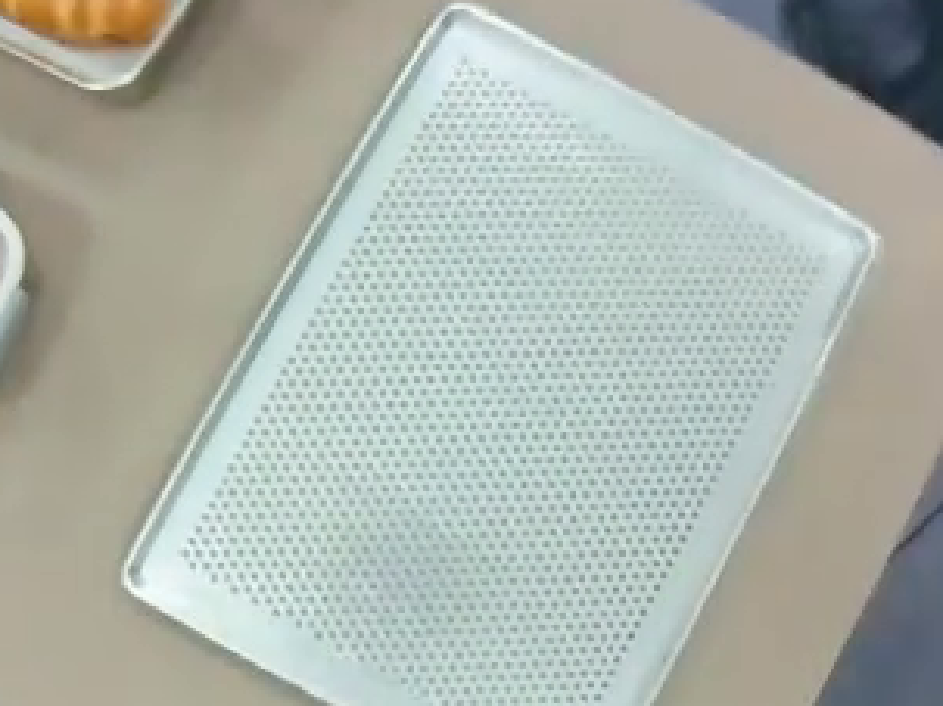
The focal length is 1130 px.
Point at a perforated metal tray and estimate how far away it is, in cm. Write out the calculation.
Location: (465, 489)
Edges: (278, 287), (734, 536)
Size in the image = sqrt((734 - 278)**2 + (536 - 287)**2) = 520 px
True size ~ 30.6 cm
Depth = focal length * true size / size in the image = 1130 * 30.6 / 520 = 66.5 cm
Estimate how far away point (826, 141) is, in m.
0.669
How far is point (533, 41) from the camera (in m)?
0.655
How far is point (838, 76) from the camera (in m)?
1.541
